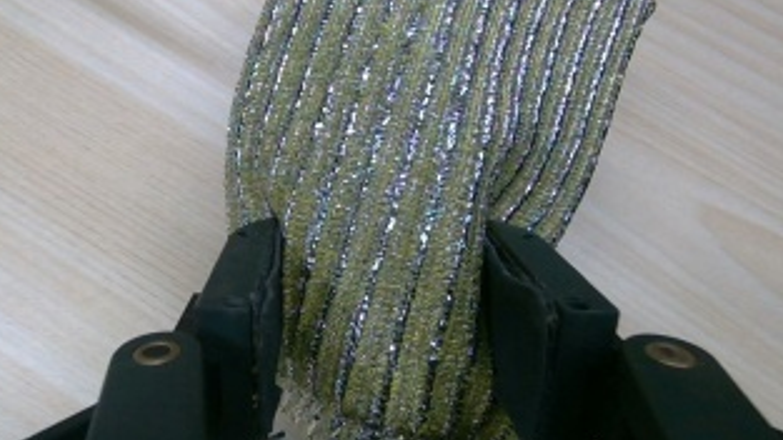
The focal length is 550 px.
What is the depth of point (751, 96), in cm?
18.6
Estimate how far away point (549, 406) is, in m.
0.073
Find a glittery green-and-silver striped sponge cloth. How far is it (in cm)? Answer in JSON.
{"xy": [441, 48], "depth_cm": 9.6}
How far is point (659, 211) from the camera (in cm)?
17.3
